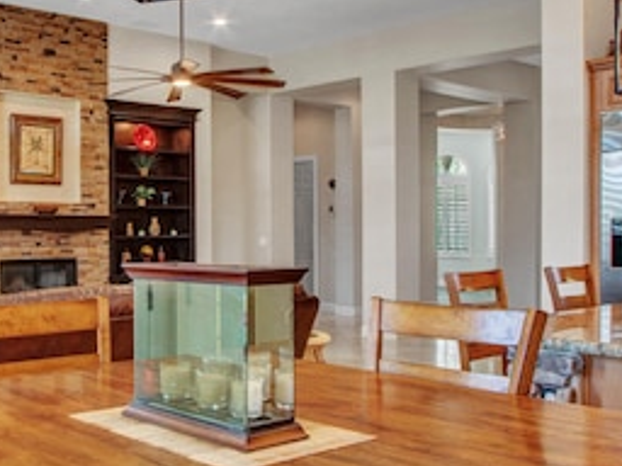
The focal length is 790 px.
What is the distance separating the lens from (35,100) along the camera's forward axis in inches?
289

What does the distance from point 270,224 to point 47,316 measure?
747 centimetres

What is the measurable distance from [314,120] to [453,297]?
8274 mm

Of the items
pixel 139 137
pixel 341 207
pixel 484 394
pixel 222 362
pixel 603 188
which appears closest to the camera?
pixel 222 362

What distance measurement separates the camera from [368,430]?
145cm

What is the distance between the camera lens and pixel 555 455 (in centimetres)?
134

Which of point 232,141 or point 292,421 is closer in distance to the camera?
point 292,421

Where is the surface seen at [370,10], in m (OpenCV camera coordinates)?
(0.53, -2.18, 7.89)

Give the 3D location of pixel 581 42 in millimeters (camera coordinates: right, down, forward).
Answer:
(1710, -1245, 5492)

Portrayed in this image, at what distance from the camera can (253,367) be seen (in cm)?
129

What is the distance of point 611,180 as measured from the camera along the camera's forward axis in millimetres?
5451

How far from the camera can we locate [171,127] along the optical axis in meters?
8.69

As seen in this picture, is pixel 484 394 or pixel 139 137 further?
pixel 139 137

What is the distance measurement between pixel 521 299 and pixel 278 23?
501 cm

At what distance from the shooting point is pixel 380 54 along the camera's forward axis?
28.4 feet

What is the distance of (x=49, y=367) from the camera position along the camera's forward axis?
207 centimetres

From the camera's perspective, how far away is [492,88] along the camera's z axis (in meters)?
9.75

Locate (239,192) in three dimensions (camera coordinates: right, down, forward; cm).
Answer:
(-91, -49, 952)

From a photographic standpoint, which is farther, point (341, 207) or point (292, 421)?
point (341, 207)

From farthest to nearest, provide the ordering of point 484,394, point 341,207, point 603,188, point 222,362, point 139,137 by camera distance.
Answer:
point 341,207, point 139,137, point 603,188, point 484,394, point 222,362

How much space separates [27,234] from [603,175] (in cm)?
492

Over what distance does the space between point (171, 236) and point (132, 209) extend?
54 cm

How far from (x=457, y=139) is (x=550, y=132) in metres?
7.09
